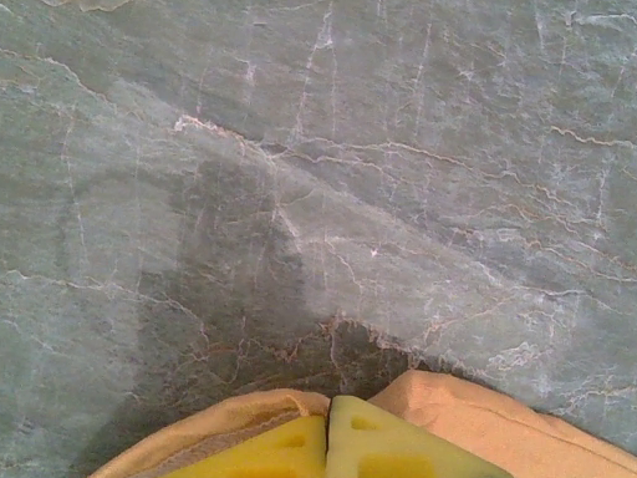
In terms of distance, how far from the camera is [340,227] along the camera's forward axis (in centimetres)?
16.1

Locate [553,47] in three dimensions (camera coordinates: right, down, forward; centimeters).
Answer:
(8.2, -6.7, 17.1)

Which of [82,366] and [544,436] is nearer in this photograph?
[82,366]

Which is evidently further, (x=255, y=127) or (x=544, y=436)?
(x=544, y=436)

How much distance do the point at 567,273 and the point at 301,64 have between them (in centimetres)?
12.1

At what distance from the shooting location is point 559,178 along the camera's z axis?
6.91 inches

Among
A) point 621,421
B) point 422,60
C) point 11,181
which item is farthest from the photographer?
point 621,421

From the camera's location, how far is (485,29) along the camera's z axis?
0.544ft

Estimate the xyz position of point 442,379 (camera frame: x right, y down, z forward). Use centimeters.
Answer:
(4.3, 4.9, 17.0)

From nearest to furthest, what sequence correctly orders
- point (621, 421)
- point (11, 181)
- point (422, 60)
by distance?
point (11, 181)
point (422, 60)
point (621, 421)

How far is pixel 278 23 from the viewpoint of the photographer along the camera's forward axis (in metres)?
0.153

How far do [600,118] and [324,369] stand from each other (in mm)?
134

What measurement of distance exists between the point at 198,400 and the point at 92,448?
0.116ft

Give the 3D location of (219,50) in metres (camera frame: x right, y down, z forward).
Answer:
(-0.030, -0.058, 0.150)

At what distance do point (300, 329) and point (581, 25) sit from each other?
14.5 cm

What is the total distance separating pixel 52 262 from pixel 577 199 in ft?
0.585

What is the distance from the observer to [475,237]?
0.561 ft

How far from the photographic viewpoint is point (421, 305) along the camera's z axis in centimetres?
16.9

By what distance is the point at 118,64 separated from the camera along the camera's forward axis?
145mm

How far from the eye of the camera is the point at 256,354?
159mm

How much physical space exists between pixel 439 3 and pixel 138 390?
15.9cm

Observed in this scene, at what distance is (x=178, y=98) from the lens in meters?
0.149

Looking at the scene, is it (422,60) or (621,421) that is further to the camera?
(621,421)
